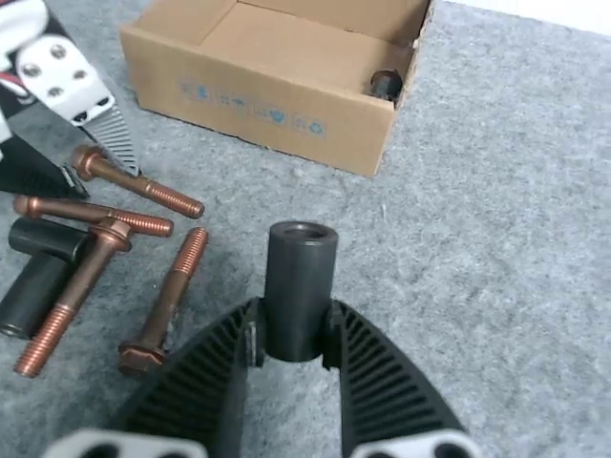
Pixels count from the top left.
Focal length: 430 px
Bucketing x into two bins where bin 0 is the right half, which does the bolts @ (167, 301) fall in, column 1 or column 0? Column 1.
If someone said the upright black sleeve @ (298, 277) is nearer the camera than the bolts @ (167, 301), would they be right or wrong? Right.
